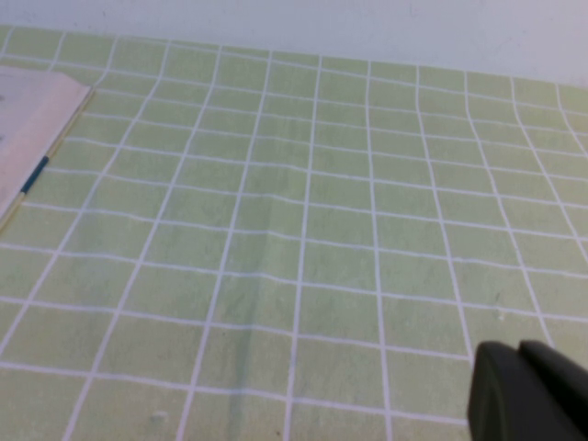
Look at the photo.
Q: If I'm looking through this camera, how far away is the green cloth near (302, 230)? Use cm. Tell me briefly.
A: Around 37.6 cm.
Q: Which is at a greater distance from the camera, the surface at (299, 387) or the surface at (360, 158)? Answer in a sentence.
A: That's the surface at (360, 158).
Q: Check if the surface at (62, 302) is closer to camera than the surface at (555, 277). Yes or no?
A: yes
